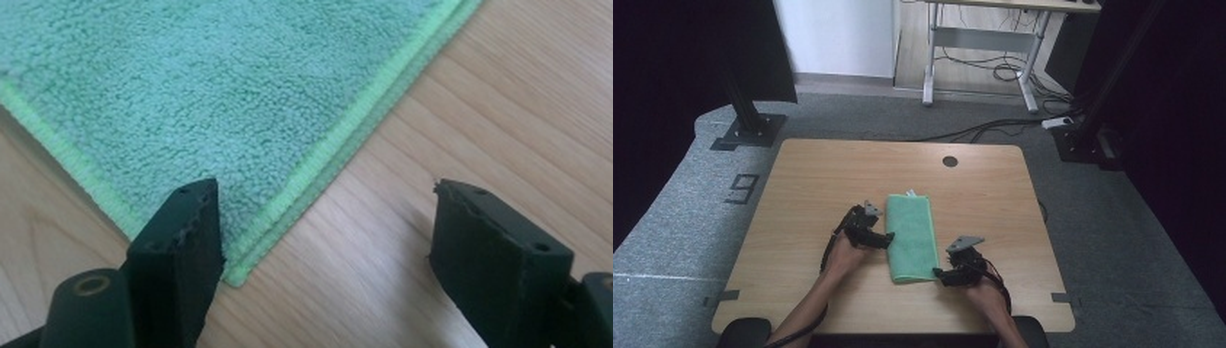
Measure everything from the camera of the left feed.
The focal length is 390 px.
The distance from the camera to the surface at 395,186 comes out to 117 mm.
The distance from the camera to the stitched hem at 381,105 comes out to 122 mm.
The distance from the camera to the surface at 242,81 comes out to 111 mm.
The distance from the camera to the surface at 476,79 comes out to 133 mm.
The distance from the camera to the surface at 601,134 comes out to 126 mm.
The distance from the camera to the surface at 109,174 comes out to 98 mm.
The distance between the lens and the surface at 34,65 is 109 mm.
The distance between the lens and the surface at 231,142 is 102 mm.
